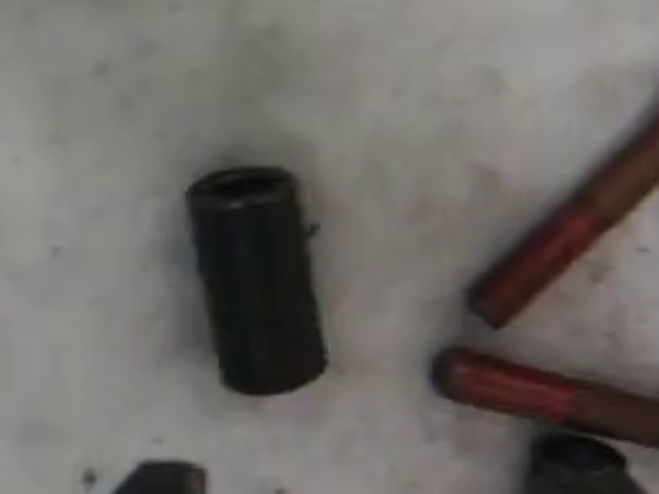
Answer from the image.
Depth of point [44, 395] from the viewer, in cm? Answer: 20.0 centimetres
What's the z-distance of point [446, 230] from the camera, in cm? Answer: 22.3 centimetres
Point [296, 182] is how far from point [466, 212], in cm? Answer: 4.0 centimetres
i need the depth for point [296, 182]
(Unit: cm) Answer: 19.7 centimetres
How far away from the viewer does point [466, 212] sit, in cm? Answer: 22.3 centimetres
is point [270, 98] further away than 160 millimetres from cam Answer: Yes
